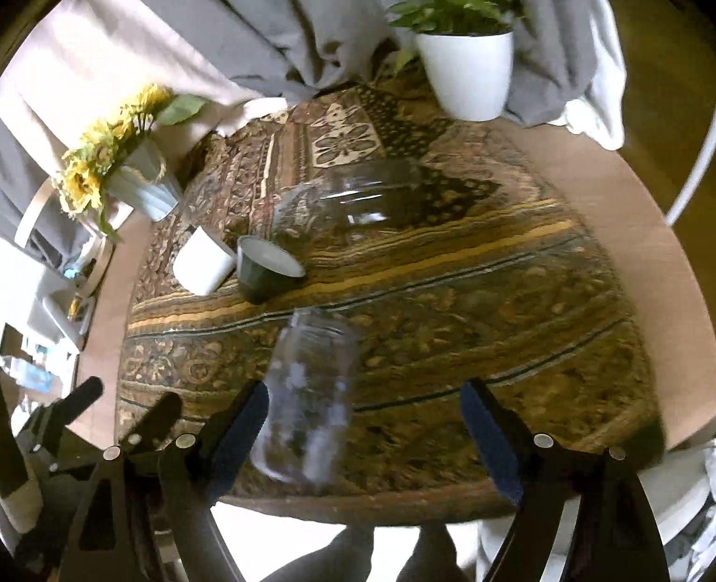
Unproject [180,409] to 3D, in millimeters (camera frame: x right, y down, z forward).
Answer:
(-103, 67, 133)

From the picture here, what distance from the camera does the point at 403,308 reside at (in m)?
0.251

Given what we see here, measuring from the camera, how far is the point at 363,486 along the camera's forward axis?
188mm

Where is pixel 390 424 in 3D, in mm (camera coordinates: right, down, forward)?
(25, 104, 207)

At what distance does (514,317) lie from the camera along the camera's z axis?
0.711 ft

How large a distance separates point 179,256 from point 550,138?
1.733 feet

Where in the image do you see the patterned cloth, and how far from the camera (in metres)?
(453, 311), 0.236 metres

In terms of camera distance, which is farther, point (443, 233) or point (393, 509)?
point (443, 233)

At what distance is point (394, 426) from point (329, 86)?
22.26 inches

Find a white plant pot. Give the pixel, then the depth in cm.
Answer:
[466,73], 28.0 cm

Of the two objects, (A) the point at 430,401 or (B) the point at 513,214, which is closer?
(A) the point at 430,401

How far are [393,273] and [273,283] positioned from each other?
11.5 cm

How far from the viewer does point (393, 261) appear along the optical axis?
0.277 meters

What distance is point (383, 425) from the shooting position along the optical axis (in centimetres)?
20.8

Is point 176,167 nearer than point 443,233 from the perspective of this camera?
No

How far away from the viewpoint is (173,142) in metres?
0.458

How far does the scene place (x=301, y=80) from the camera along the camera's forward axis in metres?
0.422

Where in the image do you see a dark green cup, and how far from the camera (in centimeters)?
(266,273), 25.3 centimeters

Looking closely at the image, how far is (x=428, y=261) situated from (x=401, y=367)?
10.4 cm

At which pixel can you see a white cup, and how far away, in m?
(204, 264), 0.291 m

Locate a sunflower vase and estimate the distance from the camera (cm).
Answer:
(138,180), 38.5 cm

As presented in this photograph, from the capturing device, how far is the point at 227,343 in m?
0.287
